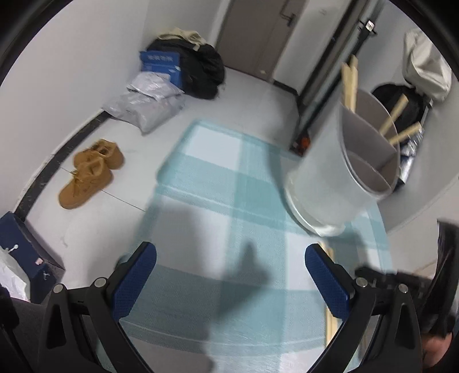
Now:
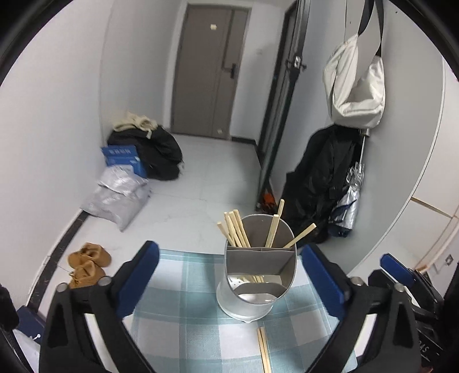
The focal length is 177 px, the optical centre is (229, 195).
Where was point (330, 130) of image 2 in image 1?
[399, 86]
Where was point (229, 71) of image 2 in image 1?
[287, 19]
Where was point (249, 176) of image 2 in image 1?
[287, 118]
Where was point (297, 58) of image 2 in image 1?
[370, 22]
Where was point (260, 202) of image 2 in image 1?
[297, 142]
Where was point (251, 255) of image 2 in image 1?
[363, 129]
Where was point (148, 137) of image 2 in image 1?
[195, 49]
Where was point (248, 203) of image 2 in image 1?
[283, 141]
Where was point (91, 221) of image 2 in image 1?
[110, 123]
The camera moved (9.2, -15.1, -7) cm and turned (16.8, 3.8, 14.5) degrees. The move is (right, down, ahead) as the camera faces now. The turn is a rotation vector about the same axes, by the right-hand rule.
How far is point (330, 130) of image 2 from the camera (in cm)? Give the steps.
Same point in image 1: (399, 86)
Lens distortion: too large to triangulate
Estimated depth ≈ 45.5 cm
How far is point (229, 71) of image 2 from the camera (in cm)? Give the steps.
Same point in image 1: (287, 19)
Lens distortion: too large to triangulate
Estimated depth ≈ 186.1 cm
